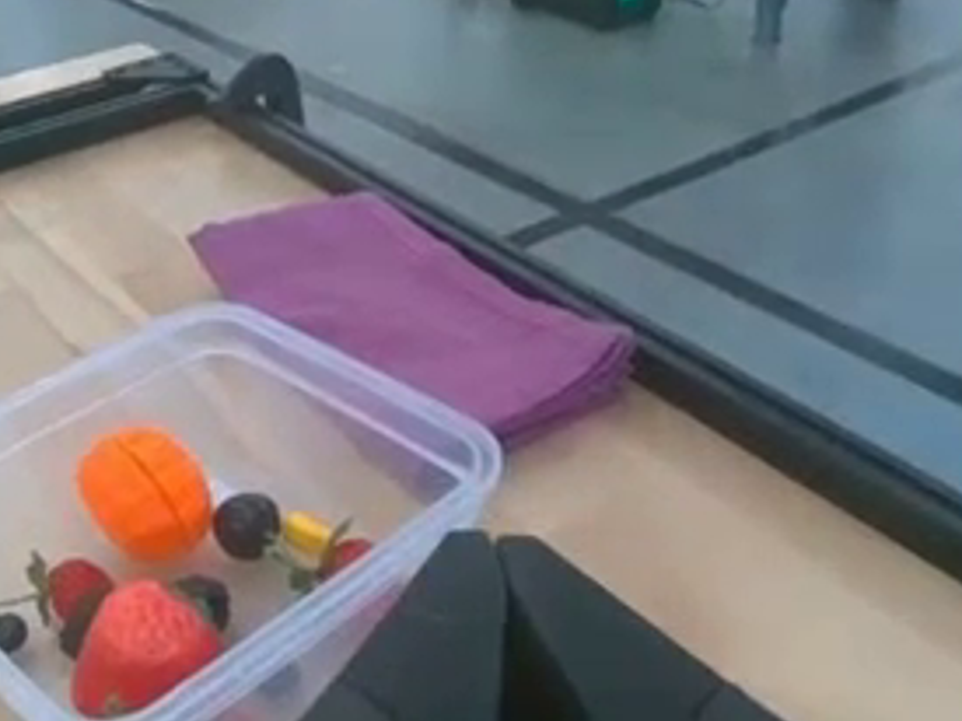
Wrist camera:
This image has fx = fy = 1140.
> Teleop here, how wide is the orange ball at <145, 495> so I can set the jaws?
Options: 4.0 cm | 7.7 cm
4.0 cm
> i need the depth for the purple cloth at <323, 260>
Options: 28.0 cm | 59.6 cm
59.6 cm
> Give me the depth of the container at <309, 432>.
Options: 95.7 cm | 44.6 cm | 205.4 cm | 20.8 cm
44.6 cm
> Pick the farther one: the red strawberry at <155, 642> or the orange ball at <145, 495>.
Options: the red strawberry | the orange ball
the orange ball
